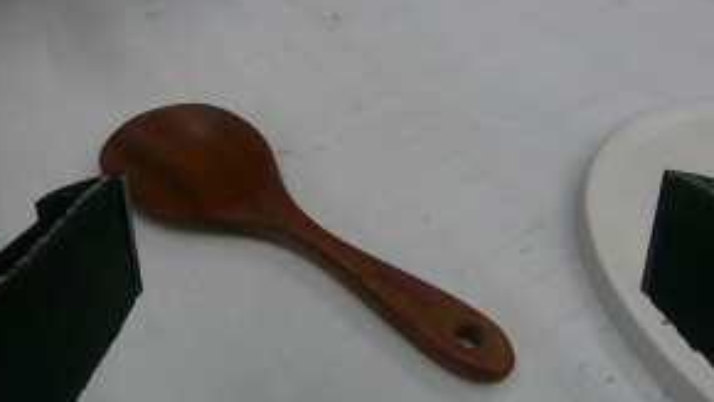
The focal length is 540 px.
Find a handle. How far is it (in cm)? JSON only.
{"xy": [449, 331], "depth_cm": 18.8}
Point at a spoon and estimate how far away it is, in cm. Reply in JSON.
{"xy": [193, 156], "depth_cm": 25.9}
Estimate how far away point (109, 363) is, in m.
0.196
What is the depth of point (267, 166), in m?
0.253
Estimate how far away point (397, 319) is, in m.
0.196
